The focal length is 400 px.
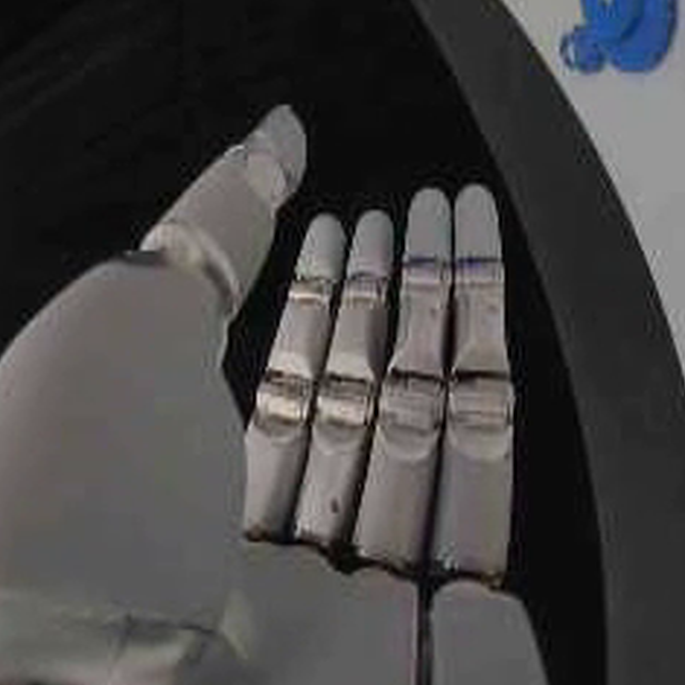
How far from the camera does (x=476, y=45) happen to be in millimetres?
316

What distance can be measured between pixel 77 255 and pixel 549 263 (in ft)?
2.62

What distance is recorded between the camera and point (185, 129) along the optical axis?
716 millimetres

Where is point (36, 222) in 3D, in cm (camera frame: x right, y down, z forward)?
(-69.9, -22.5, 71.2)

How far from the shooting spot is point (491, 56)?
0.980 ft

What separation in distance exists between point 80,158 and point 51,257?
0.21 metres

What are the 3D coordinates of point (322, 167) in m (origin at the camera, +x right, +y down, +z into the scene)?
(-0.027, -0.237, 0.657)

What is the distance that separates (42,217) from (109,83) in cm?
33.4

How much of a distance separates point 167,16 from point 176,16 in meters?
0.03

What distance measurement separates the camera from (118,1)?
875 mm

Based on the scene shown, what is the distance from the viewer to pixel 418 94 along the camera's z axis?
66.6cm

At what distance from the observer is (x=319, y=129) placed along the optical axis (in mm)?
675

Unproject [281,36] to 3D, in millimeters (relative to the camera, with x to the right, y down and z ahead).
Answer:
(-100, -519, 742)

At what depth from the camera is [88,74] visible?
2.660 feet

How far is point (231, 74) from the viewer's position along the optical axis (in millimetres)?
735

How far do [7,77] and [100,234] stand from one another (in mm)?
877

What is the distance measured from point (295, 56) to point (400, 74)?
21.5 cm

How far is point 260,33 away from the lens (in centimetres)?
75.3
